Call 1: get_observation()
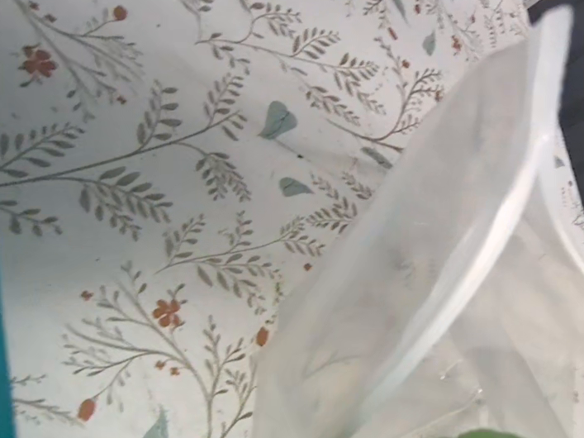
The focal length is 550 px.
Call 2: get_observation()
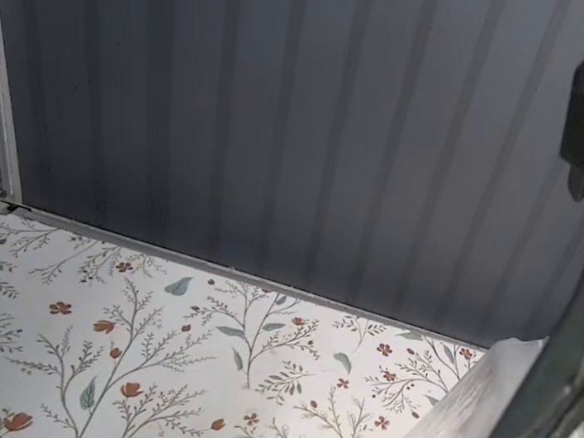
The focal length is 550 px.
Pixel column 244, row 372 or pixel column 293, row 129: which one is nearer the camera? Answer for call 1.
pixel column 244, row 372

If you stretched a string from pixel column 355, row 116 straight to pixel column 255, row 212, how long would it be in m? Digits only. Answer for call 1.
0.114

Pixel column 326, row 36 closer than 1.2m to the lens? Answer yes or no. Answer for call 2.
yes

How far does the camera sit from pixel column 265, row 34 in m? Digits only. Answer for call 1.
0.379

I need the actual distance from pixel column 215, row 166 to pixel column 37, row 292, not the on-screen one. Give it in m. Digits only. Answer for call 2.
0.199

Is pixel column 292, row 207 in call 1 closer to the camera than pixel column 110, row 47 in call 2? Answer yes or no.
yes

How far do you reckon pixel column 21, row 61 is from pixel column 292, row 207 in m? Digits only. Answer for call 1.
0.133

